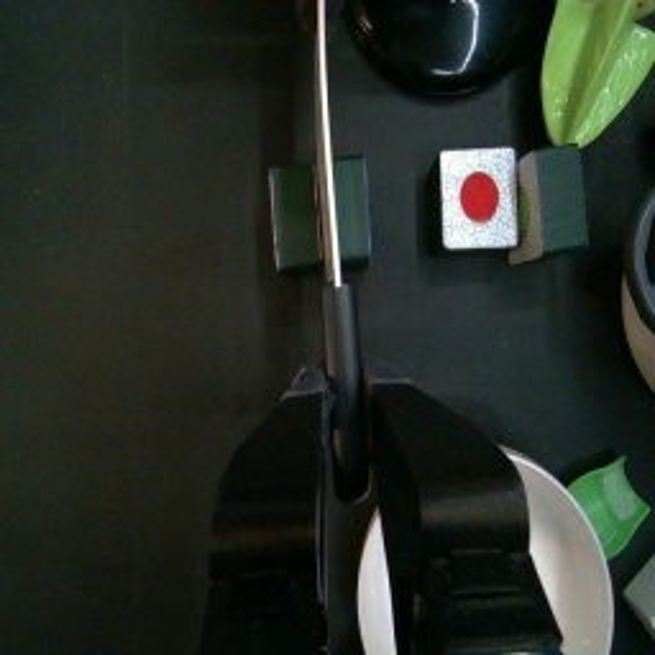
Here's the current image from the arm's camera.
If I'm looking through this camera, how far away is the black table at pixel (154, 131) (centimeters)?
24.5 centimeters.
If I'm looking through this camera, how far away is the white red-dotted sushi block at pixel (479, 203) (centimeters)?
21.3 centimeters.
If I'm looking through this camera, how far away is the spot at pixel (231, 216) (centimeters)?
24.1 centimeters.
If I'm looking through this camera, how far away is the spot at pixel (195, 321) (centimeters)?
24.0 centimeters.
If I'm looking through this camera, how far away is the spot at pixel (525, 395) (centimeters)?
23.2 centimeters.
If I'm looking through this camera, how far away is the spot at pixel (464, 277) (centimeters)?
23.6 centimeters.
